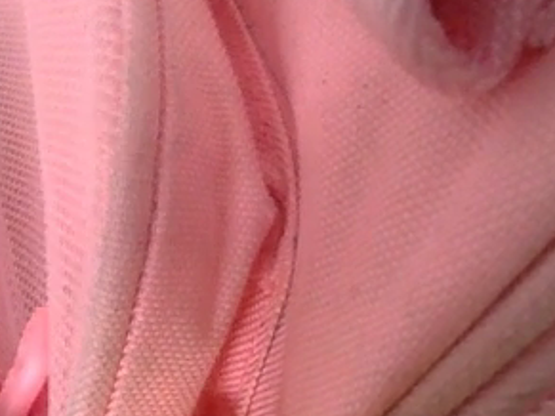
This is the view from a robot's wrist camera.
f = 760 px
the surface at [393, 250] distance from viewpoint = 7.4 centimetres.
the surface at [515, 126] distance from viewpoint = 6.5 centimetres.
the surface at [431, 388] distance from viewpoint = 6.7 centimetres.
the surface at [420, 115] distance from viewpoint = 7.4 centimetres.
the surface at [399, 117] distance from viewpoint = 7.6 centimetres.
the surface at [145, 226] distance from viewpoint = 8.9 centimetres.
